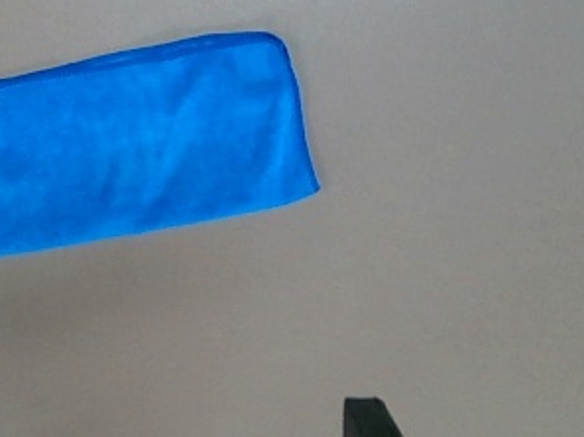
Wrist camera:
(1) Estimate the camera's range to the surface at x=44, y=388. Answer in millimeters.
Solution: approx. 658 millimeters
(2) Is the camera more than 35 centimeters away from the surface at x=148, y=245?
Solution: yes
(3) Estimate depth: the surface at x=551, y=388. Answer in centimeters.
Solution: approx. 72.2 centimeters
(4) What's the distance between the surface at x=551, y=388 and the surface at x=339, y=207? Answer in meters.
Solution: approx. 0.248 meters
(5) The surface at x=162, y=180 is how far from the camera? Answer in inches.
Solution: approx. 24.8 inches
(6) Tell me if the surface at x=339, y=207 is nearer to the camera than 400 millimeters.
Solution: no
